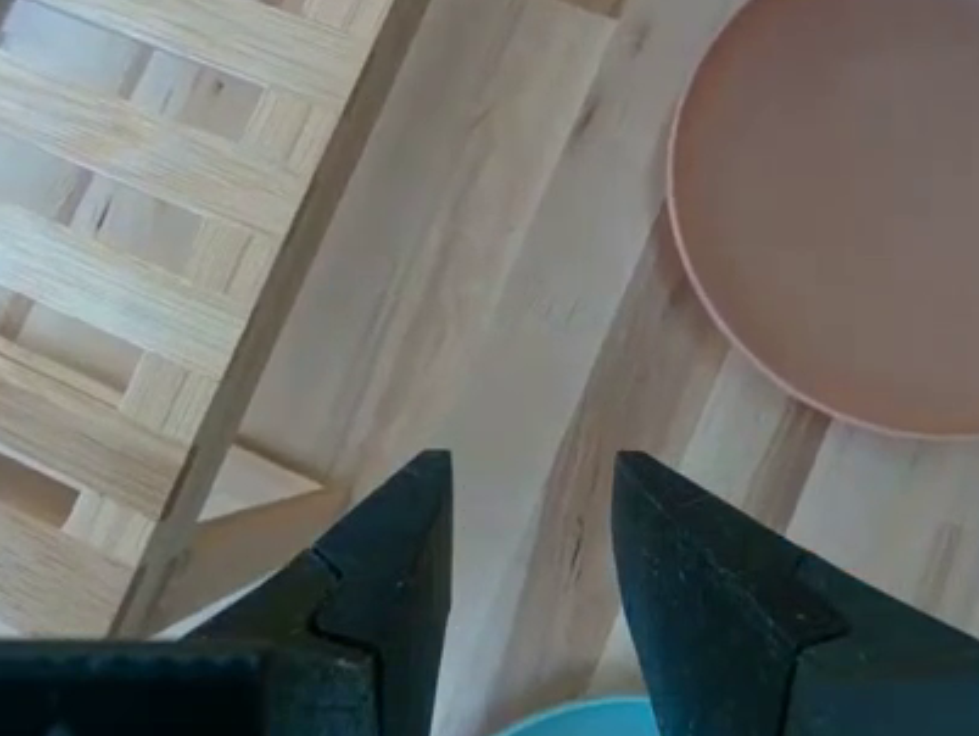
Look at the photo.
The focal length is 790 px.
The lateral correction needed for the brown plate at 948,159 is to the right.
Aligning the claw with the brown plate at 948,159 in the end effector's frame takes 172 millimeters right and 22 millimeters up.
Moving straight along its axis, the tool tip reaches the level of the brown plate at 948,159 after 211 millimeters.
